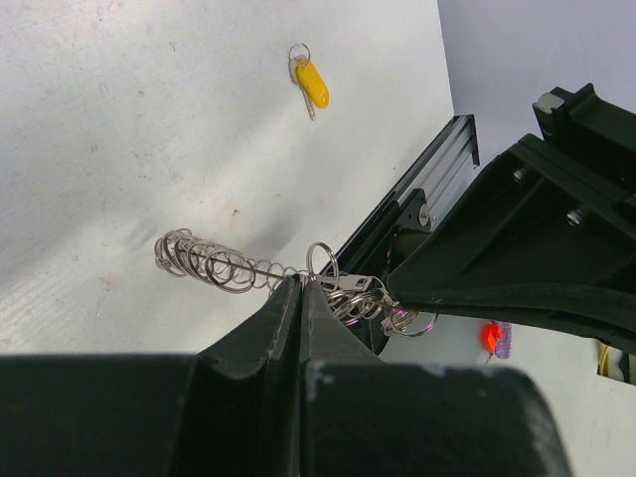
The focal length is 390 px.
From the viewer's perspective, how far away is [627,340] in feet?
0.421

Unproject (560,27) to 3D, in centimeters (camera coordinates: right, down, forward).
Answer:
(31.2, -27.5, 49.2)

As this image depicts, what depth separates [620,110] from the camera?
0.404 feet

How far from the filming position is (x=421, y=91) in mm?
499

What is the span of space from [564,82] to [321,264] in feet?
1.428

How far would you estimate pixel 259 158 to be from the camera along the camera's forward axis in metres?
0.306

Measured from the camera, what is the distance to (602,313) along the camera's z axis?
0.387 ft

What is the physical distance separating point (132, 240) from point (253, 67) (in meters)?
0.156

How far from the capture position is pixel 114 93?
8.62 inches

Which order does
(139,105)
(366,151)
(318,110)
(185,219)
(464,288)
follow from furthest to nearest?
(366,151)
(318,110)
(185,219)
(139,105)
(464,288)

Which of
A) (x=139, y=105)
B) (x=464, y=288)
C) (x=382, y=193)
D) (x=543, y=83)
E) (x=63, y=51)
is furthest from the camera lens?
(x=543, y=83)

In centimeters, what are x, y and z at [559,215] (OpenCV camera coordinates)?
(8.9, -1.0, 14.2)

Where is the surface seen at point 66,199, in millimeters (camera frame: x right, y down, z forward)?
(-133, -23, 206)

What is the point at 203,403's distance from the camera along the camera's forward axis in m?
0.040

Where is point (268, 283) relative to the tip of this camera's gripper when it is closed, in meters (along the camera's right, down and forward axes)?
(-0.034, 0.017, 0.177)

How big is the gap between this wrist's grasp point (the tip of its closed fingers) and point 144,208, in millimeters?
141

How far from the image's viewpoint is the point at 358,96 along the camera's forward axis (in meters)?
0.395

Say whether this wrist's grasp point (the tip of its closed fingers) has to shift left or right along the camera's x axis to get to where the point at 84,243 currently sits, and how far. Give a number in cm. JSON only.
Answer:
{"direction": "left", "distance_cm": 12.4}

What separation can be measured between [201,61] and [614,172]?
9.41 inches

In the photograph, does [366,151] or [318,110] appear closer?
[318,110]

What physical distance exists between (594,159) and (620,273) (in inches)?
1.62

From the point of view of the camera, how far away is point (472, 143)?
2.146ft

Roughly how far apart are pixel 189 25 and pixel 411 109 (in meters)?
0.311

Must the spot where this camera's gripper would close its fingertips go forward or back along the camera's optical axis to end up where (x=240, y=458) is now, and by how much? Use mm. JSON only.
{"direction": "back", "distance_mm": 91}

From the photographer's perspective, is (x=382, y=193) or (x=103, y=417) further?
(x=382, y=193)

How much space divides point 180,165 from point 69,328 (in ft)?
0.382
